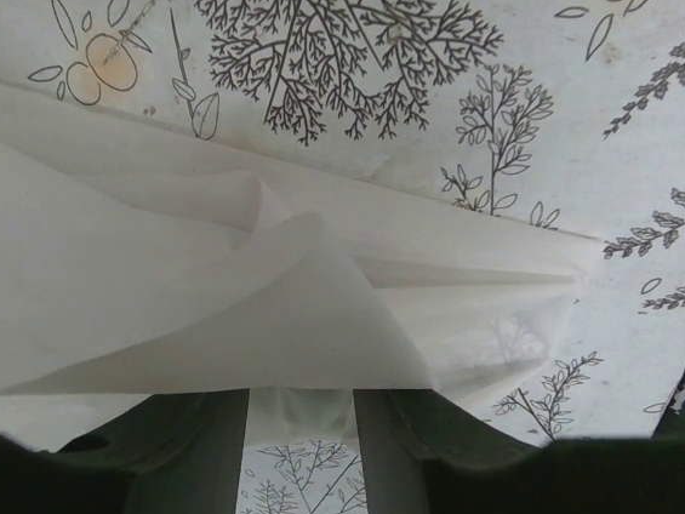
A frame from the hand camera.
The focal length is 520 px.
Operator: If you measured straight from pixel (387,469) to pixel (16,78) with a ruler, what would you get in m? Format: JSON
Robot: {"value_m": 0.120}
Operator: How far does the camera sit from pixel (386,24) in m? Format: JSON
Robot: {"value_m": 0.101}
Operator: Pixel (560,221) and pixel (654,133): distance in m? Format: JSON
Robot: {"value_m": 0.024}
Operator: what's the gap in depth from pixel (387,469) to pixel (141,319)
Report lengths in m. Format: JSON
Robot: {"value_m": 0.056}
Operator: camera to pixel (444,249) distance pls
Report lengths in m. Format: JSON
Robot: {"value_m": 0.126}
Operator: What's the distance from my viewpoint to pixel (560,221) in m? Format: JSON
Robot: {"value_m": 0.119}
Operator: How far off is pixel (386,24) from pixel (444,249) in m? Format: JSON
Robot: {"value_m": 0.052}
